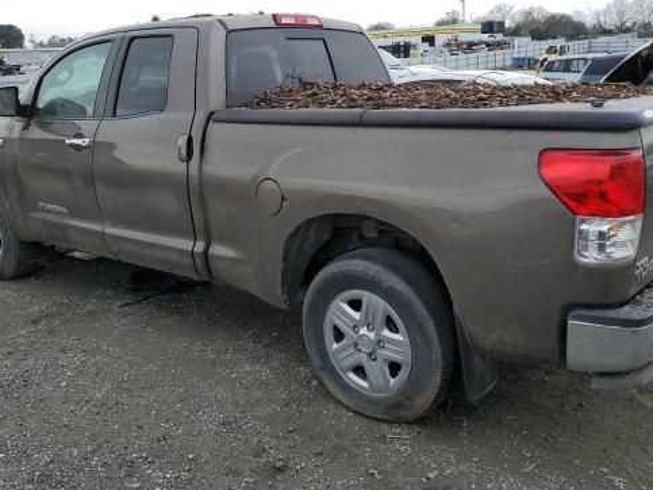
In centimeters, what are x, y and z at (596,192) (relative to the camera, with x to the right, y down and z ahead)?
(95, -18, 248)

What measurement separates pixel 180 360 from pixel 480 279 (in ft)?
6.87

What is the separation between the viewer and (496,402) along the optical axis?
3587mm

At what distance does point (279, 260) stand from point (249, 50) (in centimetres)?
136

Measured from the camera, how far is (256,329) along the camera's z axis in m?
4.61

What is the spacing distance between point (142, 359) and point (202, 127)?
4.73 ft

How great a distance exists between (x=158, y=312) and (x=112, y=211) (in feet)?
2.87

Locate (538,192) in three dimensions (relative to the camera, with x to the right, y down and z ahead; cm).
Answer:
(78, -19, 257)

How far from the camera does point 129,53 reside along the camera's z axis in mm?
4387

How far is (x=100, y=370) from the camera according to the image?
13.4 feet

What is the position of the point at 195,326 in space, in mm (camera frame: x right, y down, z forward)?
(-873, 544, 4676)

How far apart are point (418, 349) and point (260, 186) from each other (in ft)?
3.70

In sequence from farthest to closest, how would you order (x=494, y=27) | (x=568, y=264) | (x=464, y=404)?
1. (x=494, y=27)
2. (x=464, y=404)
3. (x=568, y=264)

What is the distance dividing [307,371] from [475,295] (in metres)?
1.44

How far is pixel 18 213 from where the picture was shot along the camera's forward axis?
5268 mm

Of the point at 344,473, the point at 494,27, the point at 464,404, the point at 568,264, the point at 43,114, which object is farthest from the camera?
the point at 494,27

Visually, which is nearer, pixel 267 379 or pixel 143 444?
pixel 143 444

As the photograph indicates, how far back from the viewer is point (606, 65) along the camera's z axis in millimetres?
12891

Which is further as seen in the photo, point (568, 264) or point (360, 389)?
point (360, 389)

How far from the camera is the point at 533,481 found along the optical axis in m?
2.95

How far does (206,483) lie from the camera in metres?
2.98

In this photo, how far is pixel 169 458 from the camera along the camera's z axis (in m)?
3.17
